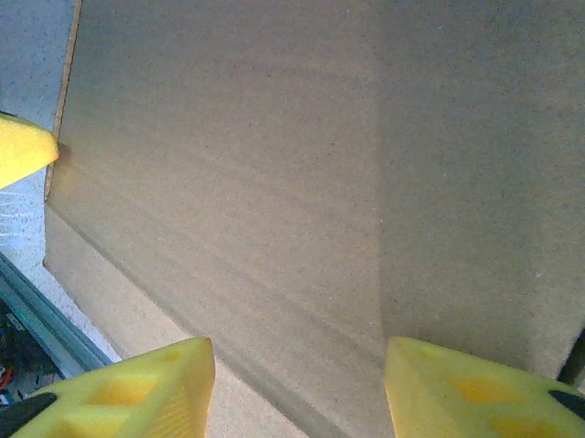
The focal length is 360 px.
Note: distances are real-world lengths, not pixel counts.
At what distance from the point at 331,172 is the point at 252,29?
0.062 m

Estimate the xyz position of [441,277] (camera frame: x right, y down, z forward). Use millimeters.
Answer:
(38, 14, 92)

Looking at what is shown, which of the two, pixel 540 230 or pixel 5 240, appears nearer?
pixel 540 230

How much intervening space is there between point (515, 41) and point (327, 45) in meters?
0.051

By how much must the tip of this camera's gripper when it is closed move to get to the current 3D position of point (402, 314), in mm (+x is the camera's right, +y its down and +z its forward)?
(29, -9, 6)

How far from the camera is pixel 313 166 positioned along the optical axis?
0.115 metres

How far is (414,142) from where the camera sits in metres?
0.094

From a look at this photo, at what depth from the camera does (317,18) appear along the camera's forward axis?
110 millimetres

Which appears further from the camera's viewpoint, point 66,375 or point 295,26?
point 66,375

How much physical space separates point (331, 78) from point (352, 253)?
53 mm

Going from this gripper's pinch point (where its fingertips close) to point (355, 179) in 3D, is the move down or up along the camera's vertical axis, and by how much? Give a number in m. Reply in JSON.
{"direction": "up", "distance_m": 0.047}

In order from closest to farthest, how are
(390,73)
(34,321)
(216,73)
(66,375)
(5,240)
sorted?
(390,73), (216,73), (66,375), (34,321), (5,240)

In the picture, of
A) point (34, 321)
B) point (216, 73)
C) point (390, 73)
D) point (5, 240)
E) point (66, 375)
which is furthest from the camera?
point (5, 240)

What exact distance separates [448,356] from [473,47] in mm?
72

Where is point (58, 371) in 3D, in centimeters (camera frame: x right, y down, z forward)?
(-22.5, 14.3, 33.9)

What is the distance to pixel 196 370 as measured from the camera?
7.9 cm

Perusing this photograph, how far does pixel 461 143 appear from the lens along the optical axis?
8.7cm

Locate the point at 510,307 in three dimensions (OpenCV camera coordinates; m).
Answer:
(0.051, 0.020, 0.083)

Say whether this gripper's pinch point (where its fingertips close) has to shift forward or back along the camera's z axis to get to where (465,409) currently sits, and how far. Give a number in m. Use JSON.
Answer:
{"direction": "back", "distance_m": 0.036}

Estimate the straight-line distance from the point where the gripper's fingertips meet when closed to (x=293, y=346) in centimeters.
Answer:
3.3

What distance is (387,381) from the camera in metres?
0.092

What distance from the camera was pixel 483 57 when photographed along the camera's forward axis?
83mm

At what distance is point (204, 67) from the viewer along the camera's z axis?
0.144 metres

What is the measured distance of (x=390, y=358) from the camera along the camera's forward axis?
0.289 feet

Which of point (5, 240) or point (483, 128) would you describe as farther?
point (5, 240)

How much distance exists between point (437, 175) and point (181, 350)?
75 millimetres

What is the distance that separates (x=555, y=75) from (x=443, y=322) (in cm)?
6.2
